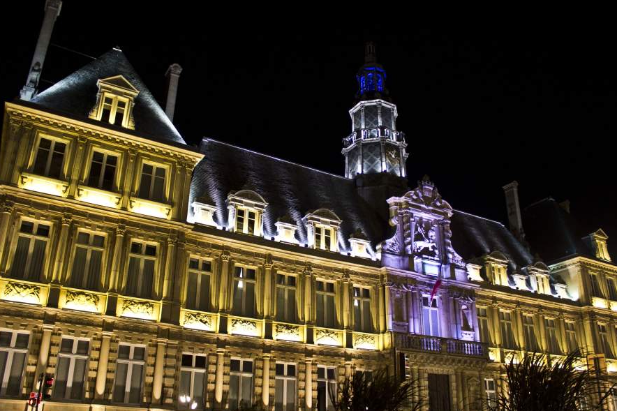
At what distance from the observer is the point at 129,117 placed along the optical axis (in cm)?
2755

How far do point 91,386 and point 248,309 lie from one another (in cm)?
825

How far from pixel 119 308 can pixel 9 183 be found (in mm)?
6773

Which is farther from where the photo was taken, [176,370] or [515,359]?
[515,359]

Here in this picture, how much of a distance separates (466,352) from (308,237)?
11.5 metres

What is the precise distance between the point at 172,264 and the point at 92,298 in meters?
3.69

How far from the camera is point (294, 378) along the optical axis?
94.3 ft

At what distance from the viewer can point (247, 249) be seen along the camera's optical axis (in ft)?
96.2

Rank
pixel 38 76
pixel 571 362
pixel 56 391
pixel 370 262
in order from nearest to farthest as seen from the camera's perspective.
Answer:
1. pixel 571 362
2. pixel 56 391
3. pixel 38 76
4. pixel 370 262

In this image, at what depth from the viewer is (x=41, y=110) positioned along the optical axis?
25.0 meters

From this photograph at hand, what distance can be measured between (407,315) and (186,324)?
12955mm

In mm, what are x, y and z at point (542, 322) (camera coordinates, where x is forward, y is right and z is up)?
(39672, 15978, -8001)

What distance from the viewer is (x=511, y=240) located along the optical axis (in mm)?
45476

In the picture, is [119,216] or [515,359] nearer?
[119,216]

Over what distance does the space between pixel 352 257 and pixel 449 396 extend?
9562mm

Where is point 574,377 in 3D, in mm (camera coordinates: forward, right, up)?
(13444, 6159, -3971)

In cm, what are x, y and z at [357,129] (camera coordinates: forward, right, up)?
(4340, 367, 567)

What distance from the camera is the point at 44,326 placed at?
2256 cm

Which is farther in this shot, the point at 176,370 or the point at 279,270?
the point at 279,270

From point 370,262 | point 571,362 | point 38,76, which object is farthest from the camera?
point 370,262

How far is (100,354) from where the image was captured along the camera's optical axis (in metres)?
23.4

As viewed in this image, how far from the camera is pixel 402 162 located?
41.8 meters

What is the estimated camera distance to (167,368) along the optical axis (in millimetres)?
24620
